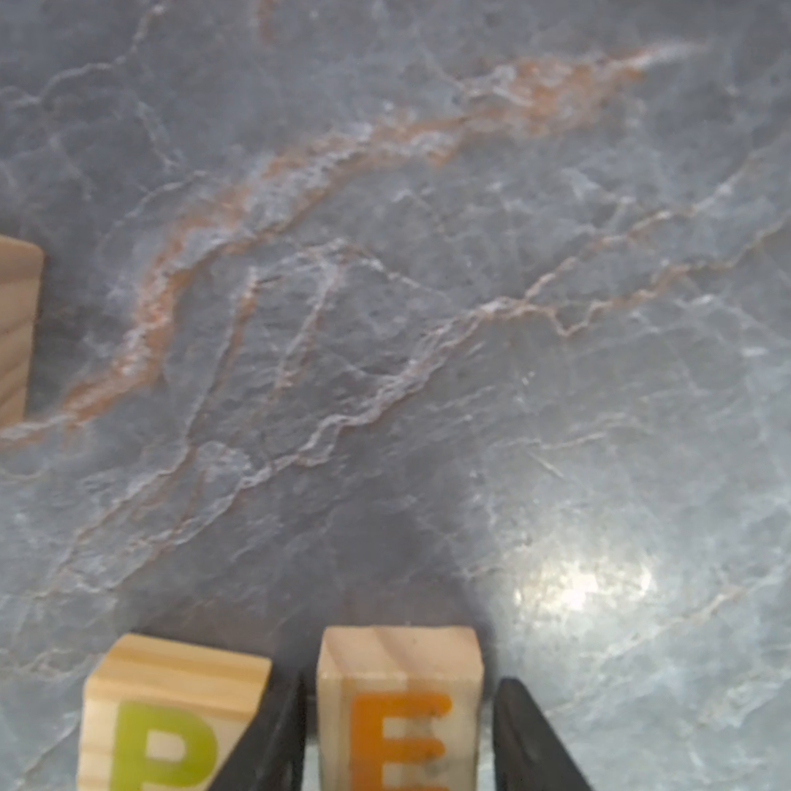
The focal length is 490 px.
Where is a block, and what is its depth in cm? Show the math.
Position in the image: (396, 678)
Edges: (318, 724), (478, 726)
Size in pixels = sqrt((478 - 318)^2 + (726 - 724)^2) = 160 px
Actual size ≈ 2.8 cm
Depth = focal length * actual size / size in pixels = 490 * 2.8 / 160 = 8.6 cm
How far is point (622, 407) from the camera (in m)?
0.091
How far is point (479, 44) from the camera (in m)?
0.079
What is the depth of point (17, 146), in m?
0.081
